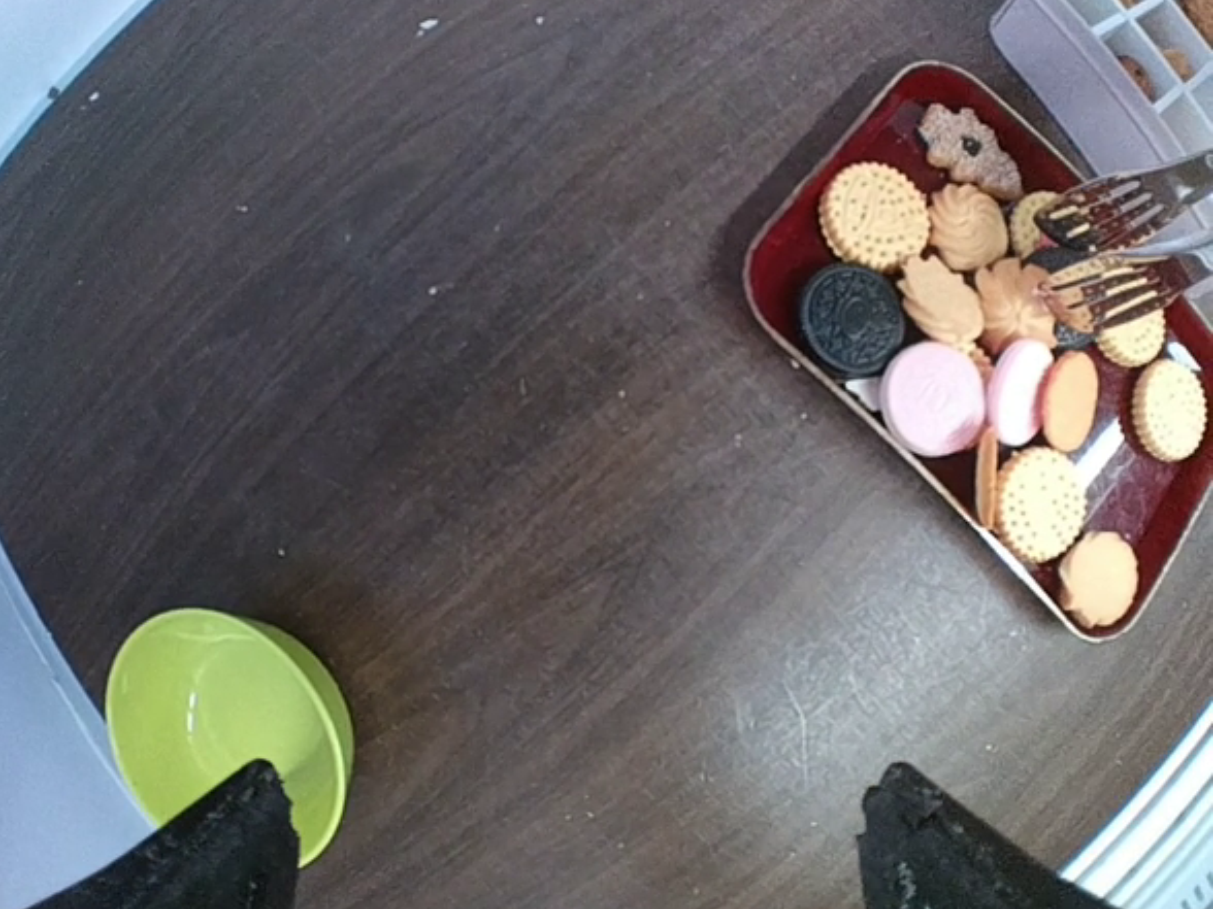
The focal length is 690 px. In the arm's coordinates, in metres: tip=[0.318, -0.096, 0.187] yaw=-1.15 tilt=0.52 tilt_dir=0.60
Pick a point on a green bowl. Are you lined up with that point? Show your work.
Green bowl: at (215, 691)
Going straight down, the gripper lands at: (621, 625)
Error right in the image: about -0.177 m
Error up in the image: about -0.038 m
Image right, in the arm's axes = (cos(yaw), sin(yaw)) = (cos(-1.15), sin(-1.15)) = (0.408, -0.913)
Image up, in the arm's axes = (-sin(yaw), cos(yaw)) = (0.913, 0.408)
Move = error right * image right + error up * image up = -0.177 * (0.408, -0.913) + (-0.038) * (0.913, 0.408) = (-0.107, 0.146) m
Goal = tip + move = (0.318, -0.096) + (-0.107, 0.146) = (0.211, 0.050) m
Length of the move = sqrt((-0.107)^2 + 0.146^2) = 0.181 m
Lined up (within 0.02 m)? 0.181 >= 0.02, so no
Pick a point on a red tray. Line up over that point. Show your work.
Red tray: at (1145, 499)
Going straight down, the gripper lands at: (621, 625)
Error right in the image: about 0.251 m
Error up in the image: about 0.046 m
Image right, in the arm's axes = (cos(yaw), sin(yaw)) = (cos(-1.15), sin(-1.15)) = (0.408, -0.913)
Image up, in the arm's axes = (-sin(yaw), cos(yaw)) = (0.913, 0.408)
Move = error right * image right + error up * image up = 0.251 * (0.408, -0.913) + 0.046 * (0.913, 0.408) = (0.144, -0.210) m
Goal = tip + move = (0.318, -0.096) + (0.144, -0.210) = (0.462, -0.306) m
Length of the move = sqrt(0.144^2 + (-0.210)^2) = 0.255 m
Lined up to begin with (within 0.02 m)? 0.255 >= 0.02, so no
